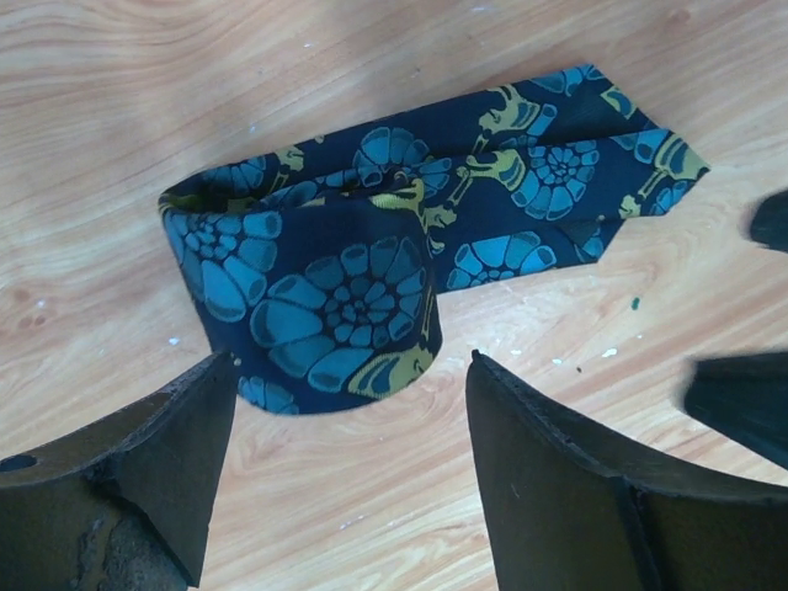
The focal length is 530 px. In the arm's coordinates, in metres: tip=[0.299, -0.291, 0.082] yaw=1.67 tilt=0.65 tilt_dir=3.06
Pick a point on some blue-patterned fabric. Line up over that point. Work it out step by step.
Blue-patterned fabric: at (482, 190)
Going straight down, the gripper lands at: (347, 355)
Offset right in the picture ~ 0.058 m
Offset up in the picture ~ 0.045 m
Picture right, in the arm's axes = (cos(yaw), sin(yaw)) = (cos(1.67), sin(1.67)) = (-0.099, 0.995)
Picture up, in the arm's axes = (-sin(yaw), cos(yaw)) = (-0.995, -0.099)
Move = offset right * picture right + offset up * picture up = 0.058 * (-0.099, 0.995) + 0.045 * (-0.995, -0.099) = (-0.051, 0.053) m
Goal = tip + move = (0.299, -0.291) + (-0.051, 0.053) = (0.248, -0.238) m
Distance to move = sqrt((-0.051)**2 + 0.053**2) = 0.074 m
Already lined up (within 0.02 m)? 0.074 >= 0.02, so no
